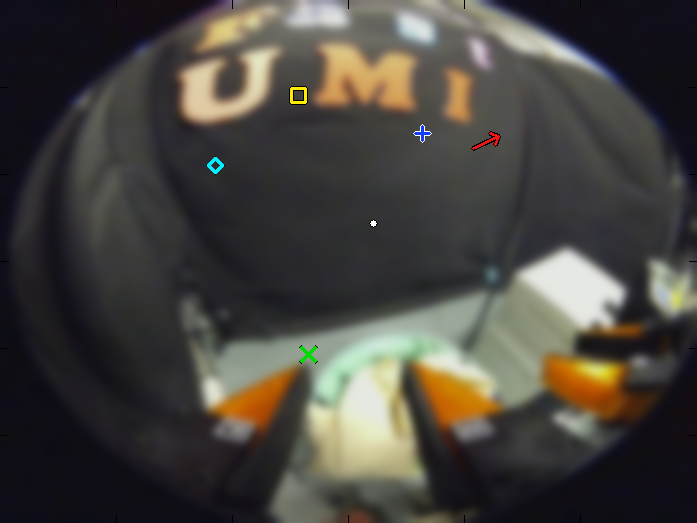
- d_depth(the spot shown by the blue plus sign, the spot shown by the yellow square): 0.14 m
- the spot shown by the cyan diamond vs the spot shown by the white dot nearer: the spot shown by the cyan diamond
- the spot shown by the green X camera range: 0.96 m
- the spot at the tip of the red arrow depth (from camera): 0.67 m
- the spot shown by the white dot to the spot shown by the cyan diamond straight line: 0.57 m
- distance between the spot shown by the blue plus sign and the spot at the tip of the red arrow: 0.39 m
